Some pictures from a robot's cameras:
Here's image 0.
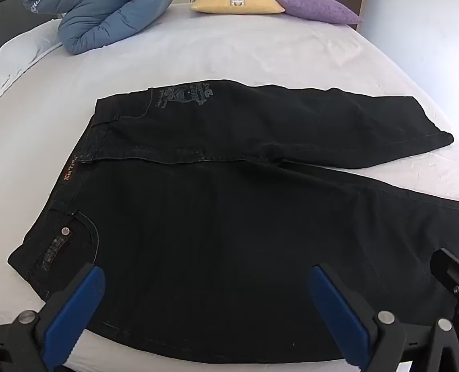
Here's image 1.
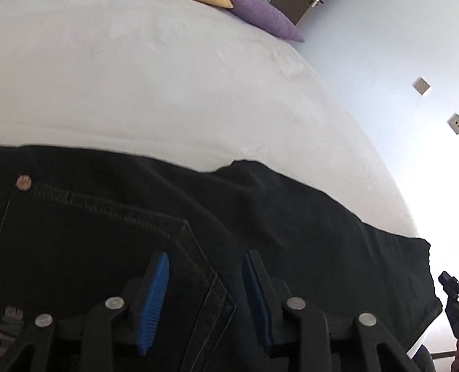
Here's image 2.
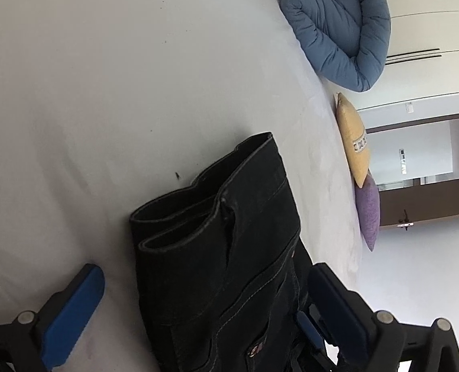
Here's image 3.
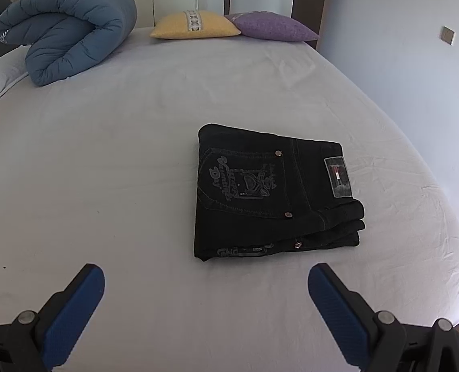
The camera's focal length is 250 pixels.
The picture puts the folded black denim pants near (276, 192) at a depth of 34 centimetres.
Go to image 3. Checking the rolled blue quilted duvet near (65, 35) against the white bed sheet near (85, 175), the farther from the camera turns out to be the rolled blue quilted duvet.
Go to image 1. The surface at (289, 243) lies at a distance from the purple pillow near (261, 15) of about 108 centimetres.
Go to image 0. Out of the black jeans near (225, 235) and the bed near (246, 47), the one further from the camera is the bed.
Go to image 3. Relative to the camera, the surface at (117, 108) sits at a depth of 56 centimetres.
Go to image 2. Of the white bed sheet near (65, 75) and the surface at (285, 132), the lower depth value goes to the white bed sheet near (65, 75).
